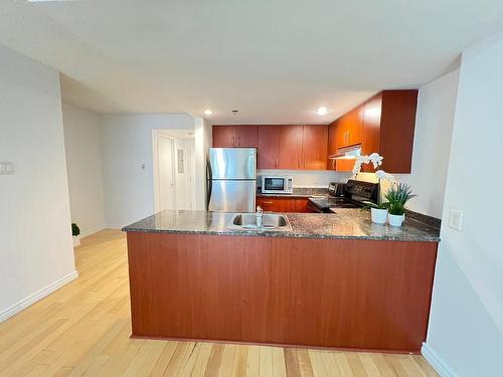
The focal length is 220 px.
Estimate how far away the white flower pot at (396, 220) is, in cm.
175.4
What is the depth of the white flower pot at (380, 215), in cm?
184.0
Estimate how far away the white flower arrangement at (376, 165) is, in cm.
185.8
